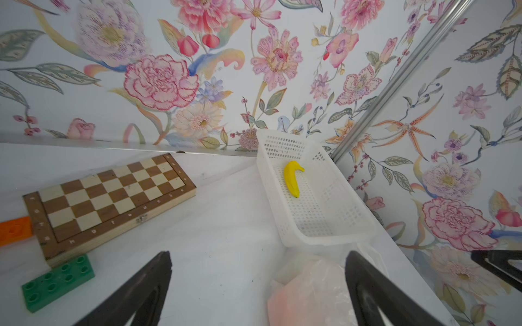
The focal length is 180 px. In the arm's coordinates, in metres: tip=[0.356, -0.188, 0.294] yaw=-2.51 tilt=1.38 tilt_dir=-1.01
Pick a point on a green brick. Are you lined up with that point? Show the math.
Green brick: pixel (58, 282)
Spot straight below the gripper: below the image
Gap right in the image ~ -0.182 m
Gap up in the image ~ 0.055 m
Image right, in the arm's axes = (cos(yaw), sin(yaw)) = (cos(-2.51), sin(-2.51)) = (-0.807, -0.590)
Image up, in the arm's axes = (-sin(yaw), cos(yaw)) = (0.590, -0.807)
Move = gap right * image right + gap up * image up = -0.182 * (-0.807, -0.590) + 0.055 * (0.590, -0.807) = (0.179, 0.063) m
New position = tip + move = (0.356, -0.188) + (0.179, 0.063) = (0.535, -0.125) m
Length of the move = sqrt(0.179**2 + 0.063**2) = 0.190 m
Lined up (within 0.02 m)? 0.190 >= 0.02, so no
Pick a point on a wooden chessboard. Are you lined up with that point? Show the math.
Wooden chessboard: pixel (113, 194)
Spot straight below the gripper: below the image
Gap right in the image ~ -0.187 m
Gap up in the image ~ 0.188 m
Image right, in the arm's axes = (cos(yaw), sin(yaw)) = (cos(-2.51), sin(-2.51)) = (-0.807, -0.590)
Image up, in the arm's axes = (-sin(yaw), cos(yaw)) = (0.590, -0.807)
Move = gap right * image right + gap up * image up = -0.187 * (-0.807, -0.590) + 0.188 * (0.590, -0.807) = (0.262, -0.041) m
New position = tip + move = (0.356, -0.188) + (0.262, -0.041) = (0.618, -0.229) m
Length of the move = sqrt(0.262**2 + (-0.041)**2) = 0.265 m
Lined up (within 0.02 m)? 0.265 >= 0.02, so no
